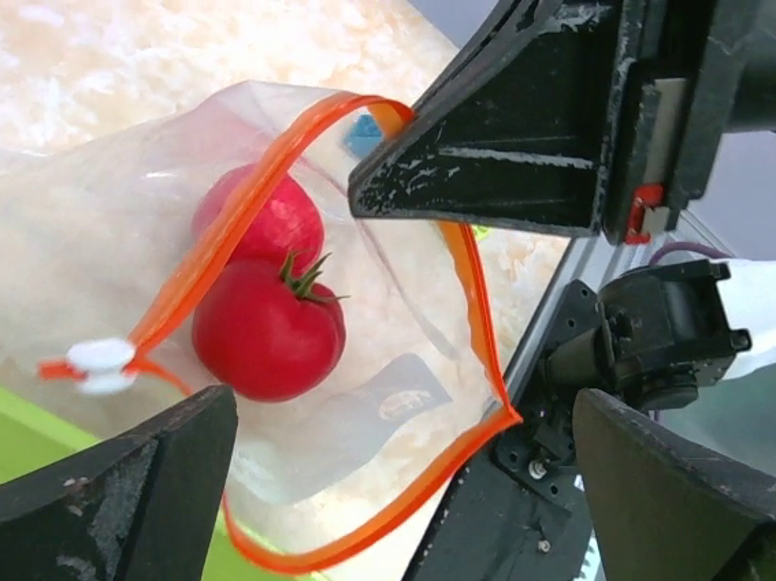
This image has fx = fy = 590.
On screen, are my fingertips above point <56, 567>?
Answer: Yes
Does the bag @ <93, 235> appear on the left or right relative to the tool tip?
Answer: Left
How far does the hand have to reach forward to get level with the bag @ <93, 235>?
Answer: 191 mm
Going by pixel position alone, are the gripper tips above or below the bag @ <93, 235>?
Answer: Below
